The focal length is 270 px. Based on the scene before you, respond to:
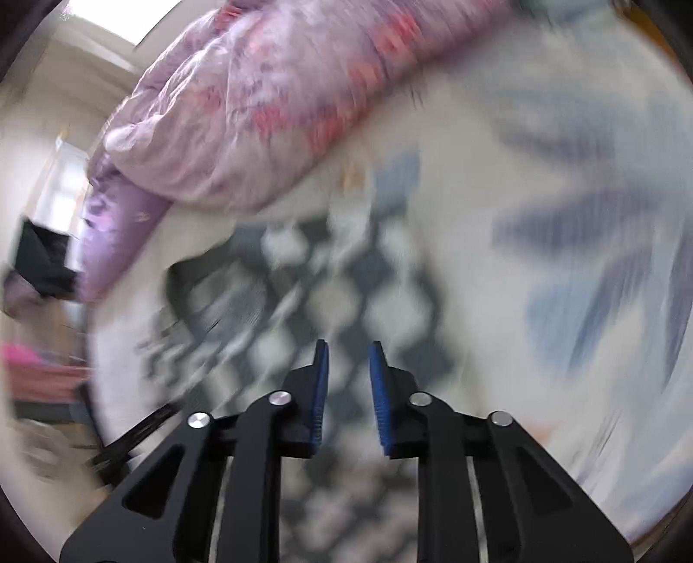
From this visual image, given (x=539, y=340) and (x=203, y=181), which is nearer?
(x=539, y=340)

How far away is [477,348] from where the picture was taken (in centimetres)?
24.5

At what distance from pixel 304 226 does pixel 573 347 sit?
360mm

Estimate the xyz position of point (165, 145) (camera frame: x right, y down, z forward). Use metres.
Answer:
(-0.344, -0.264, 0.376)

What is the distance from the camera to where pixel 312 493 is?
29.0 centimetres

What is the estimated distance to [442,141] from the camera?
0.980 ft

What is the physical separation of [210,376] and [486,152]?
0.520 m

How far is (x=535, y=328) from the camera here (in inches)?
8.76

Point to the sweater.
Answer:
(346, 294)

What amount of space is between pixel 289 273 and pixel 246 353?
137 millimetres

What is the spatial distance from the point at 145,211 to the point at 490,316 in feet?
2.275

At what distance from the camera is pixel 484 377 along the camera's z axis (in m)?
0.238

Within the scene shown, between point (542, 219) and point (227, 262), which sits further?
point (227, 262)

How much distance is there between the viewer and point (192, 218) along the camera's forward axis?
472 mm

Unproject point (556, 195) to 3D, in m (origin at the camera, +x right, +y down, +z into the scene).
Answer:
(0.243, -0.103, 0.228)

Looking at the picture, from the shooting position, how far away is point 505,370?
0.757ft

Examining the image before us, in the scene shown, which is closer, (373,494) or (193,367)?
(373,494)

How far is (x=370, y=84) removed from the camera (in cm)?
28.2
